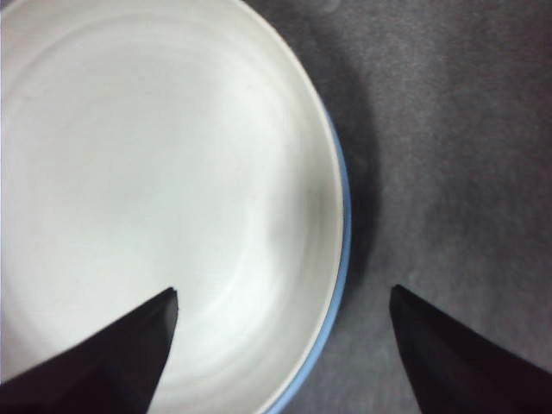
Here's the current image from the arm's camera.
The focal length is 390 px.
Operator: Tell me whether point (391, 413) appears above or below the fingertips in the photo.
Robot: below
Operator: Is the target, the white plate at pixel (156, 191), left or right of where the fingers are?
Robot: left
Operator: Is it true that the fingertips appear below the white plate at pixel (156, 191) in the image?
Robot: yes
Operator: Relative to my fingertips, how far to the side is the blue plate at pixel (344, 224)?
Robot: right by 2.3 cm
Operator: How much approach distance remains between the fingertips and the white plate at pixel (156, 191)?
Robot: about 8.1 cm
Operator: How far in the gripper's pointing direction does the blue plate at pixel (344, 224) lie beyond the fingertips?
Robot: about 3.4 cm
